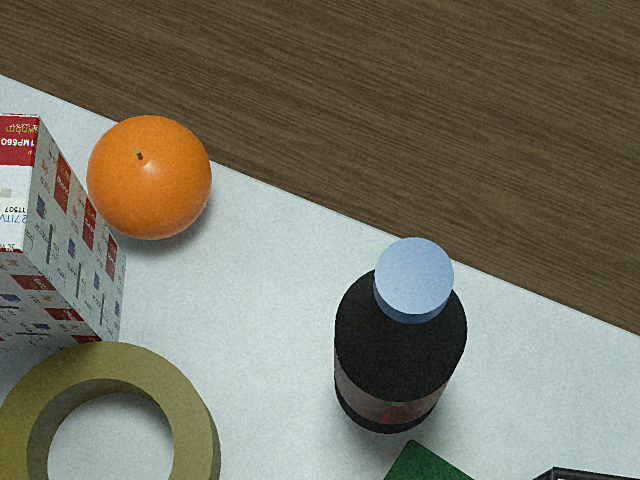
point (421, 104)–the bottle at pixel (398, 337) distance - 124.5 cm
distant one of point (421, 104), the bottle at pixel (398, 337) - point (421, 104)
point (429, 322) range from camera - 47.5 cm
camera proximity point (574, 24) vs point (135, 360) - point (135, 360)
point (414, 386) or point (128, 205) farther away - point (128, 205)
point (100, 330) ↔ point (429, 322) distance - 22.3 cm
